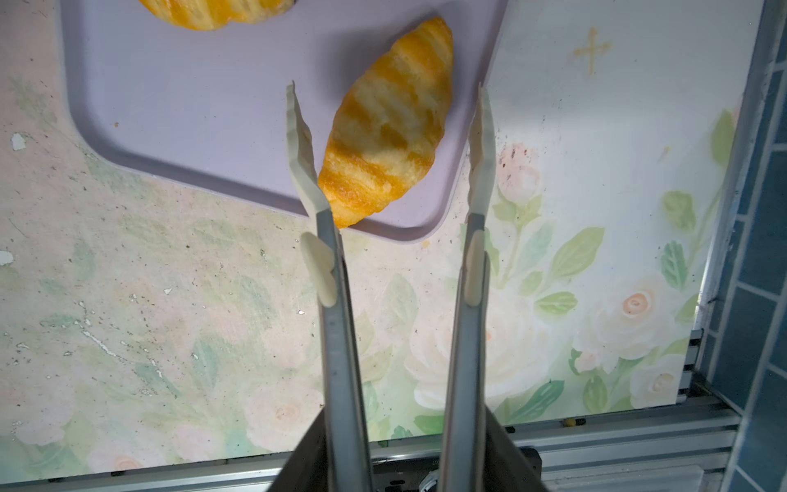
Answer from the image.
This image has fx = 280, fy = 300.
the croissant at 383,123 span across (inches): 2.5
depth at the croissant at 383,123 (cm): 16.0
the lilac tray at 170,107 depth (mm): 196
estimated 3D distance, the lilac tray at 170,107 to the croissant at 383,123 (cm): 16.0
